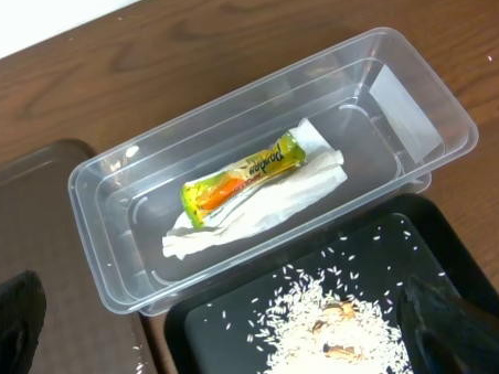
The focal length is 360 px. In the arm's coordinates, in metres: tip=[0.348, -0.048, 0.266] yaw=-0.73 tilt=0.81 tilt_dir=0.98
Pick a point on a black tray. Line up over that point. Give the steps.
Black tray: at (211, 348)
Going straight down, the gripper lands at: (257, 311)
Gap right in the picture ≈ -0.045 m
Gap up in the picture ≈ -0.032 m
Picture right, in the arm's axes = (cos(yaw), sin(yaw)) = (cos(-0.73), sin(-0.73)) = (0.745, -0.667)
Picture up, in the arm's axes = (-sin(yaw), cos(yaw)) = (0.667, 0.745)
Move = gap right × picture right + gap up × picture up = -0.045 × (0.745, -0.667) + (-0.032) × (0.667, 0.745) = (-0.055, 0.006) m
Target = tip + move = (0.348, -0.048) + (-0.055, 0.006) = (0.293, -0.042) m
Length of the move = √((-0.055)² + 0.006²) = 0.055 m
Lined up before moving (within 0.02 m)? 0.055 ≥ 0.02, so no
